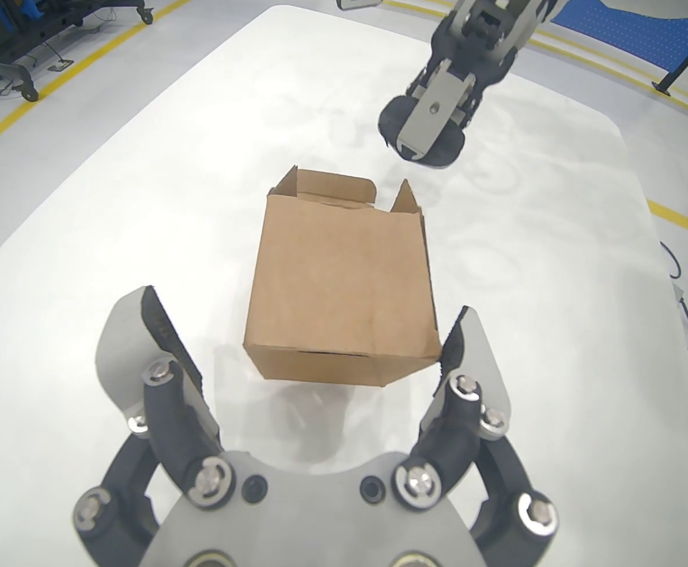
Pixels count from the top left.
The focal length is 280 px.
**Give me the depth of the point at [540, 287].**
9.9 inches

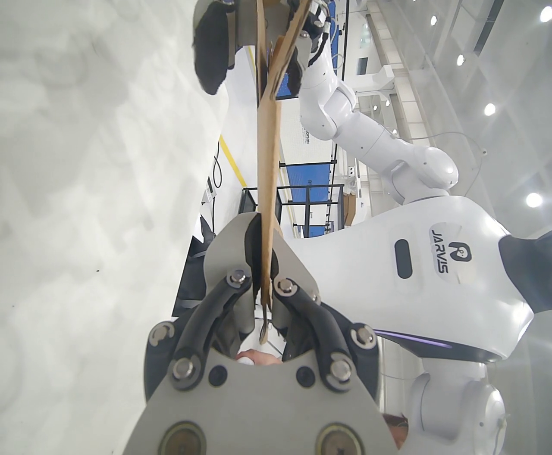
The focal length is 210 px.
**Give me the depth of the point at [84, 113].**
8.3 inches

